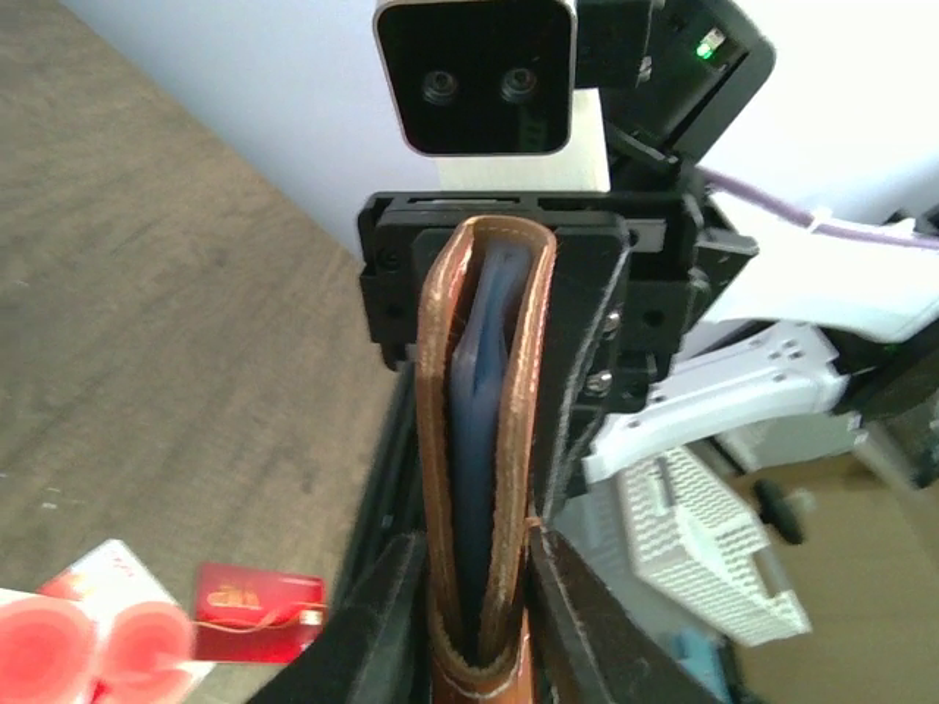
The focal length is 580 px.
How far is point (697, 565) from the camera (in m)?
0.682
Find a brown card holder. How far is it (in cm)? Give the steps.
Pixel: (503, 678)
Opposite edges: (421, 456), (528, 462)
Size in pixels = sqrt((528 - 421)^2 + (462 - 456)^2) = 107 px
Real size: about 1.4 cm
Depth = focal length * real size / size in pixels = 580 * 1.4 / 107 = 7.6 cm
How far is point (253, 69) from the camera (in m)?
0.601
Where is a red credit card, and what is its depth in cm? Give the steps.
Pixel: (256, 615)
Opposite edges: (257, 662), (262, 571)
Size in pixels = sqrt((262 - 257)^2 + (662 - 571)^2) = 91 px
Real size: about 5.1 cm
Depth = focal length * real size / size in pixels = 580 * 5.1 / 91 = 32.5 cm
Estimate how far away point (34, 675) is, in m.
0.249
